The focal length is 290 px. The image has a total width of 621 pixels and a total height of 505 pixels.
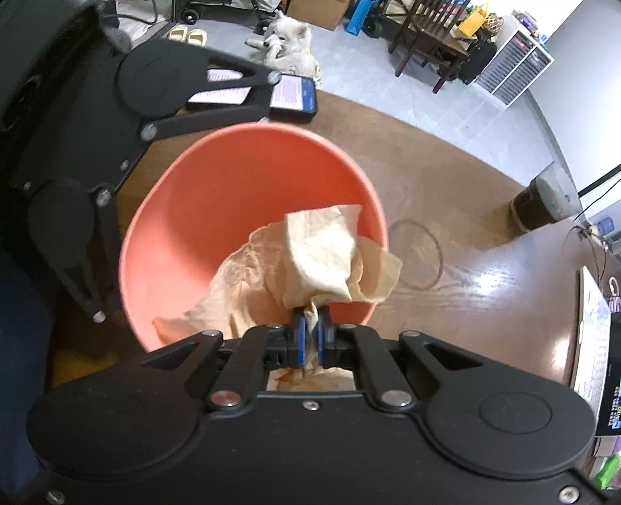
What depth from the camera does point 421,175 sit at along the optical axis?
12.27 inches

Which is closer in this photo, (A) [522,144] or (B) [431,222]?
(B) [431,222]

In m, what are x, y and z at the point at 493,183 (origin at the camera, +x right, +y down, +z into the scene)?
(0.265, -0.104, 0.361)

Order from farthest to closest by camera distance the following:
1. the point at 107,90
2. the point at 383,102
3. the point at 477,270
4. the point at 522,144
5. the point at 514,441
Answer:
the point at 522,144 > the point at 383,102 > the point at 477,270 > the point at 107,90 > the point at 514,441

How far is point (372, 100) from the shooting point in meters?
1.554

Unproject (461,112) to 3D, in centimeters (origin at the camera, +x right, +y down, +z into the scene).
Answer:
(113.9, -108.2, 183.6)

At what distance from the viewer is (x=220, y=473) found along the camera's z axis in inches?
1.38

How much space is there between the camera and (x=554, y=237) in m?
0.383

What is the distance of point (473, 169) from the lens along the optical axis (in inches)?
13.97

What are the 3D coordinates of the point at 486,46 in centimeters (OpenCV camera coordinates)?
(148.0, -176.3, 166.9)

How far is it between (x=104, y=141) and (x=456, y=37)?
2590 millimetres

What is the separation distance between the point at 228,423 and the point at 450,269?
0.917 ft

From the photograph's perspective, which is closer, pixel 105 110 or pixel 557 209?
pixel 105 110

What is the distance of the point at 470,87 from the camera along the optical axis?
6.888ft

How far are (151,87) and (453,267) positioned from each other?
11.70 inches

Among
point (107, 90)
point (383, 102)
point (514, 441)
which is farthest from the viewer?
point (383, 102)

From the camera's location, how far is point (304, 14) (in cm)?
169.5

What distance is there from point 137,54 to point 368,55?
222.8 cm

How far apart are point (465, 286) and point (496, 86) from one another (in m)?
2.916

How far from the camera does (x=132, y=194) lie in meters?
0.211

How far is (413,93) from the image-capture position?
172.4cm

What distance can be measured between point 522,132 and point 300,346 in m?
3.157

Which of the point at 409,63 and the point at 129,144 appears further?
the point at 409,63
